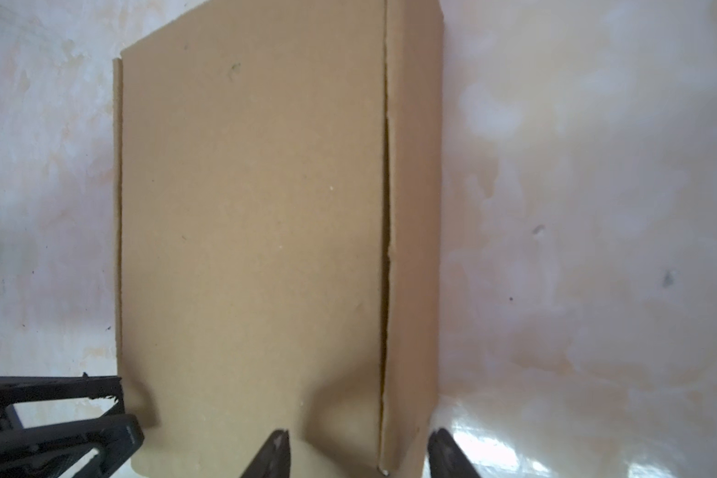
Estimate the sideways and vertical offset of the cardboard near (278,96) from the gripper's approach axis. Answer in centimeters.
2.5 centimeters left / 9.0 centimeters up
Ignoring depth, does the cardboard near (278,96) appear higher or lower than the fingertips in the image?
higher
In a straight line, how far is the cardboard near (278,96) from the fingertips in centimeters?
10.9 centimeters
